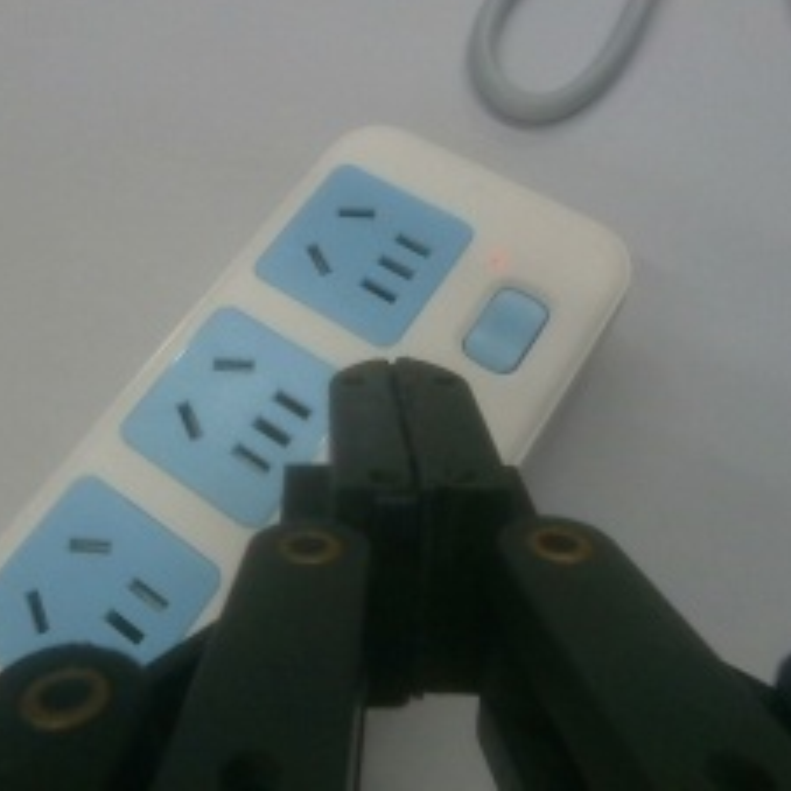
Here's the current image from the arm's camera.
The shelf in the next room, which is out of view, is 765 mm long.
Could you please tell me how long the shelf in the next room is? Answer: The shelf in the next room is 765 mm long.
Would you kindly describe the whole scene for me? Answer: A white power strip with blue socket panels and a blue switch lies diagonally on a plain, pale surface. A dark gripper with its jaws closed reaches in from the bottom of the view, and part of a grey cord loops in at the top.
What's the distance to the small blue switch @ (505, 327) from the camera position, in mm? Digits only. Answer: 146
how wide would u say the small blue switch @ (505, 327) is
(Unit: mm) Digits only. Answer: 11
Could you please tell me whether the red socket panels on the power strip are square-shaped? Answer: The socket panels are roughly square with rounded corners, but they are blue rather than red.
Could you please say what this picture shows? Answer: The picture shows a dark gripper in front of a white power strip with blue socket panels on a pale surface.
